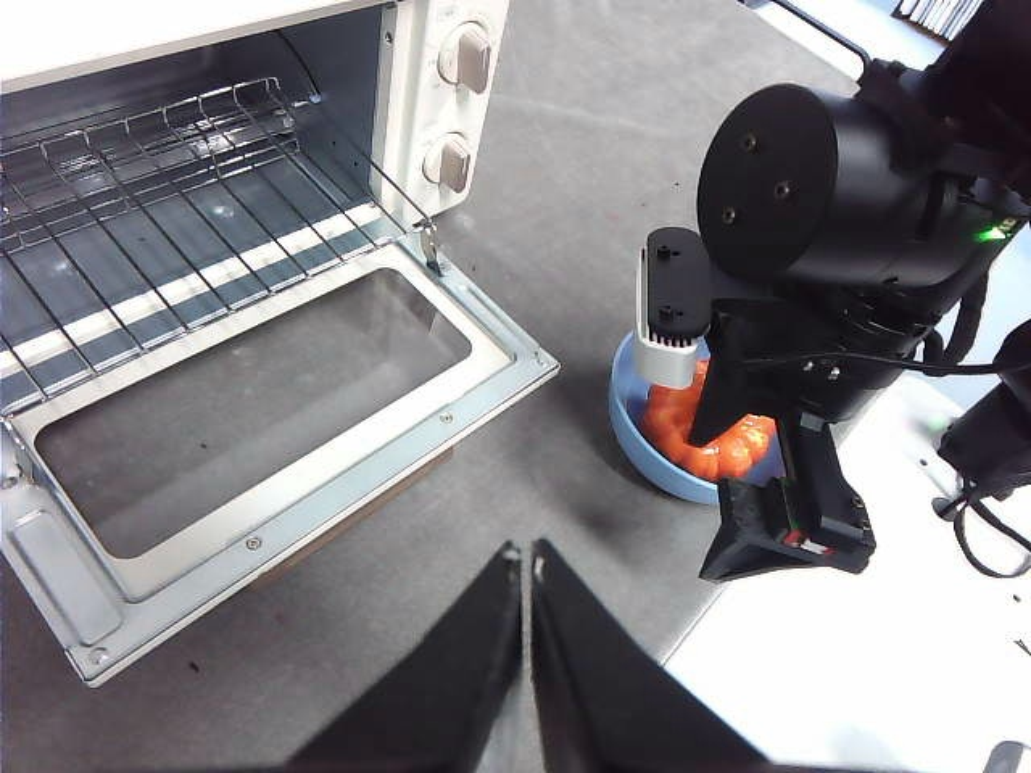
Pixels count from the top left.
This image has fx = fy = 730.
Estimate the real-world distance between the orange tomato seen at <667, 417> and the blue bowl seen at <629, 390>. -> About 0.041m.
